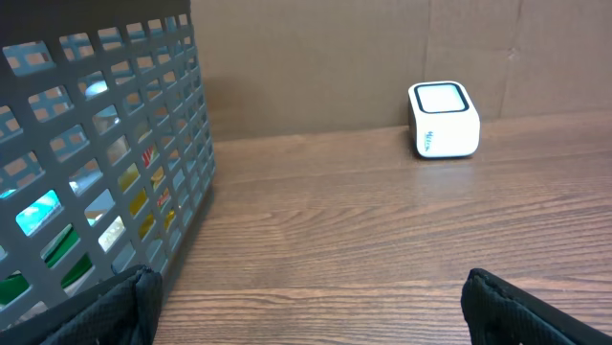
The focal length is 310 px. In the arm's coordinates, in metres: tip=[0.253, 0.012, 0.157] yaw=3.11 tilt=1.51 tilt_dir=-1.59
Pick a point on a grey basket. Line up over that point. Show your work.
Grey basket: pixel (50, 167)
Where the gripper would land: below the image
Error right in the image ≈ -0.132 m
Error up in the image ≈ 0.073 m
Image right, in the arm's axes = (cos(yaw), sin(yaw)) = (cos(3.11), sin(3.11)) = (-1.000, 0.032)
Image up, in the arm's axes = (-sin(yaw), cos(yaw)) = (-0.032, -1.000)
Move = error right × image right + error up × image up = -0.132 × (-1.000, 0.032) + 0.073 × (-0.032, -1.000) = (0.130, -0.077) m
Goal = tip + move = (0.253, 0.012) + (0.130, -0.077) = (0.383, -0.065) m
Distance to move = √(0.130² + (-0.077)²) = 0.151 m
Lined up before the move (within 0.02 m)? 0.151 ≥ 0.02, so no
